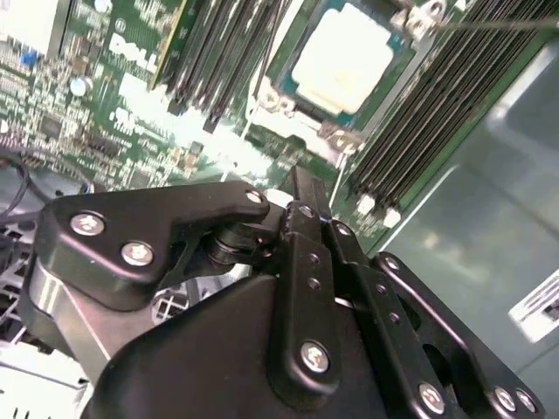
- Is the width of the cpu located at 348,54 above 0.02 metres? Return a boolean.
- true
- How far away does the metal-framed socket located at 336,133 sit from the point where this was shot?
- 0.204 metres
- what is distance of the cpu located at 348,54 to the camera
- 0.182 metres
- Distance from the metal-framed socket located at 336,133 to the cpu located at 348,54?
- 0.043 metres
